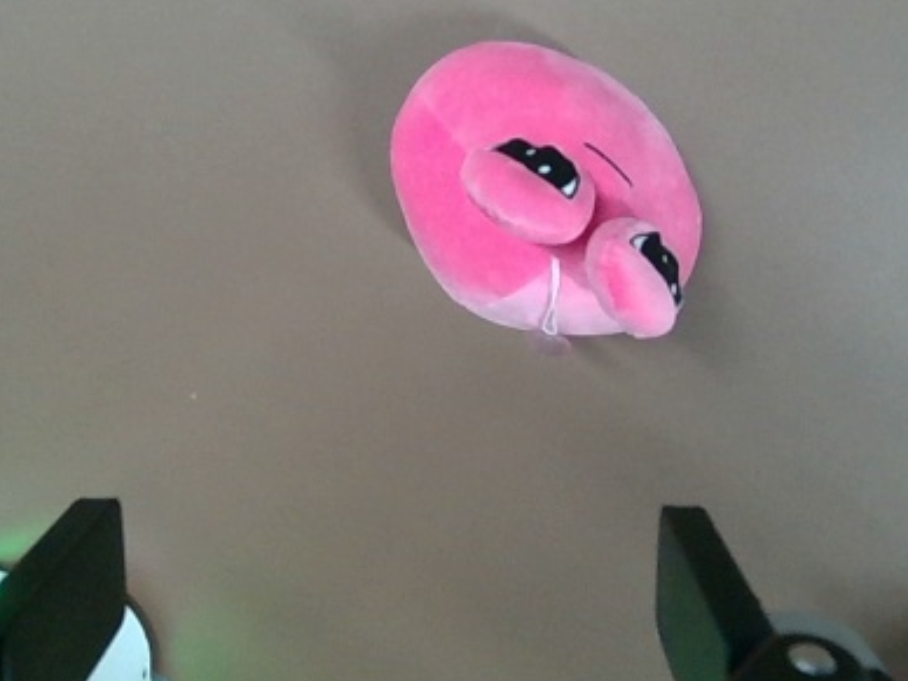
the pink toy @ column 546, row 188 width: 16.6 cm
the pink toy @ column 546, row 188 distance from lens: 40.5 cm
